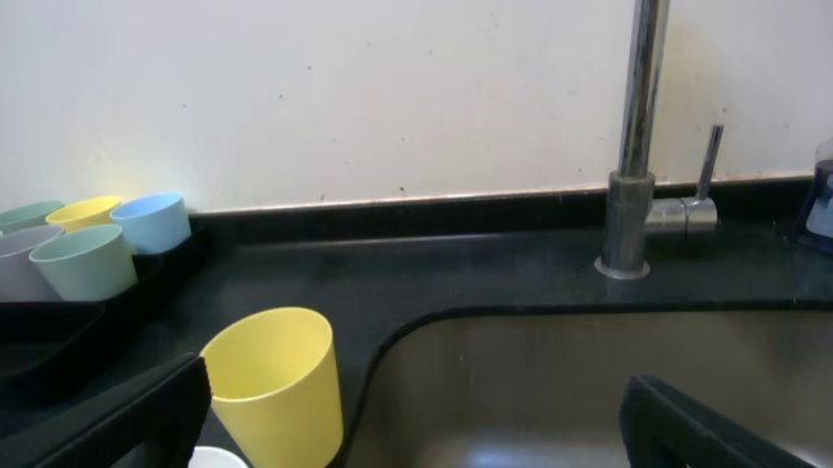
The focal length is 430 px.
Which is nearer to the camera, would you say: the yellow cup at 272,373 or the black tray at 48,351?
the yellow cup
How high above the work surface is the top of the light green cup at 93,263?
8.4 cm
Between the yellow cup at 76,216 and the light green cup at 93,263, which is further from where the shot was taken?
the yellow cup
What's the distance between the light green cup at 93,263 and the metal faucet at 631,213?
48.6 cm
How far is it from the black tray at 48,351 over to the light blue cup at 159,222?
15.6 cm
